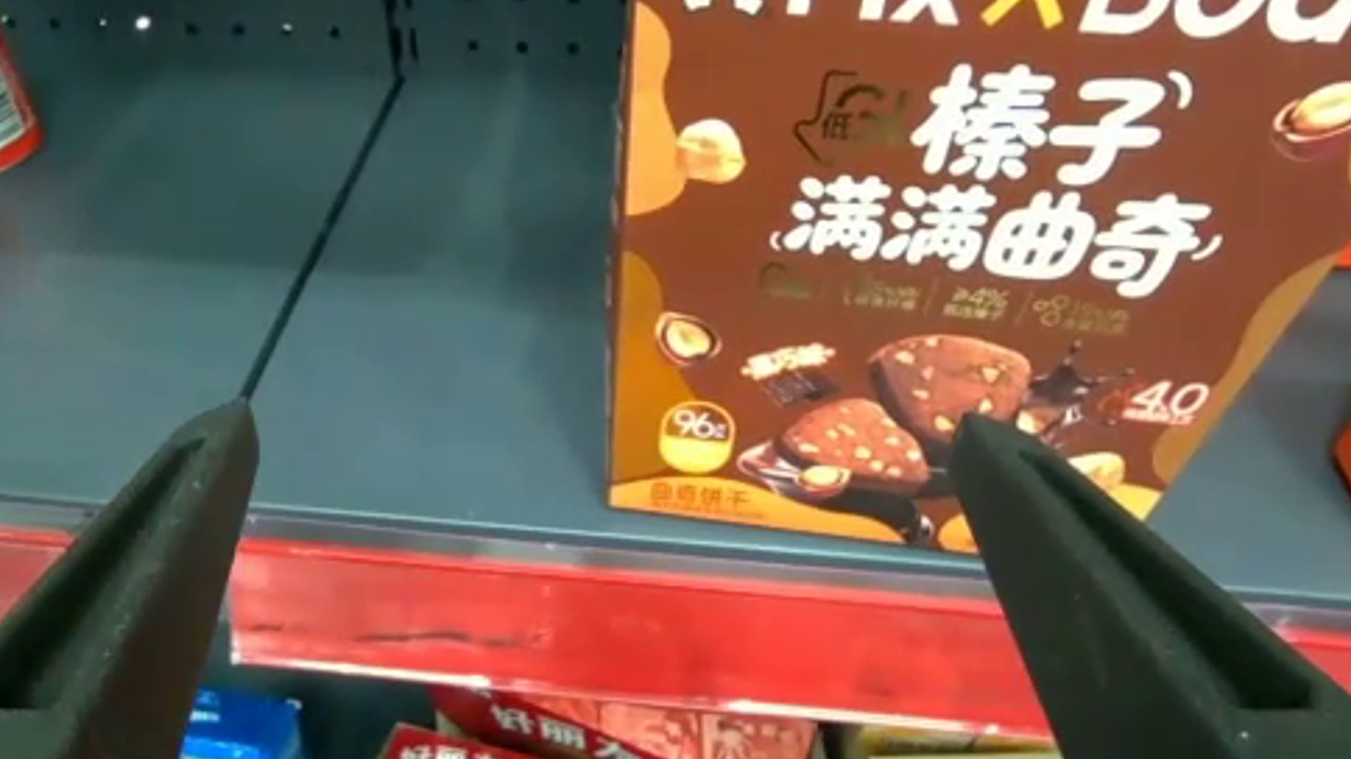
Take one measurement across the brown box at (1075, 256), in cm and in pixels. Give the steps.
Actual span ≈ 13.6 cm
Edge pixels: (615, 256), (1335, 256)
Span in pixels = 1335 - 615 = 720 px
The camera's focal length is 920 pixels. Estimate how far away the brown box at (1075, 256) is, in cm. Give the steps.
Depth = focal length * actual span / span in pixels = 920 * 13.6 / 720 = 17.4 cm
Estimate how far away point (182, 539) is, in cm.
9.7
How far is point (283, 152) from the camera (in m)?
0.41
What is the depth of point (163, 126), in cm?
42.3
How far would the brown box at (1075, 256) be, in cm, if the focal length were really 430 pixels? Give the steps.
Depth = focal length * actual span / span in pixels = 430 * 13.6 / 720 = 8.1 cm
